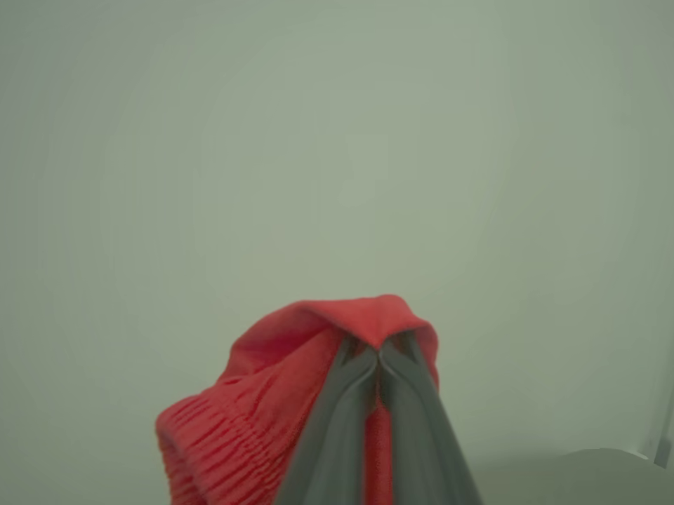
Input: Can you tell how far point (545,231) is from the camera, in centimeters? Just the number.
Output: 72.2
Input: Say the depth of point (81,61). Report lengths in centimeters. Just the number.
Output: 48.6
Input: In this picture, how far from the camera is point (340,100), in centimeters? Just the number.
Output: 57.4
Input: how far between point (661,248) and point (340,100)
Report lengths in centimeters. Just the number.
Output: 78.9
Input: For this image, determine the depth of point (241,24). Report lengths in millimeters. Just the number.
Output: 525
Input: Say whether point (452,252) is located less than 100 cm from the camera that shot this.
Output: yes
